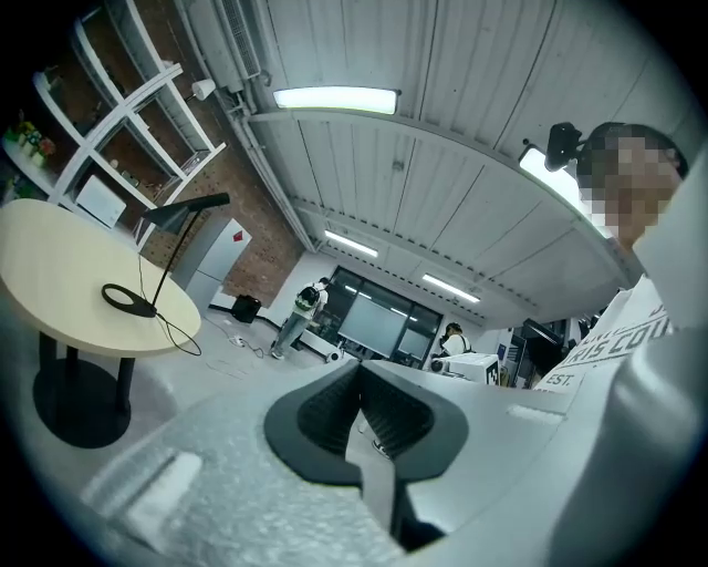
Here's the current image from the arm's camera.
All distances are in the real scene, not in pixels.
| the spot at pixel (250, 192) → the spot at pixel (507, 235) length | 3.83 m. |
| the spot at pixel (507, 235) camera depth | 1.56 m. |
| the spot at pixel (361, 193) to the spot at pixel (414, 186) dist | 0.85 m. |
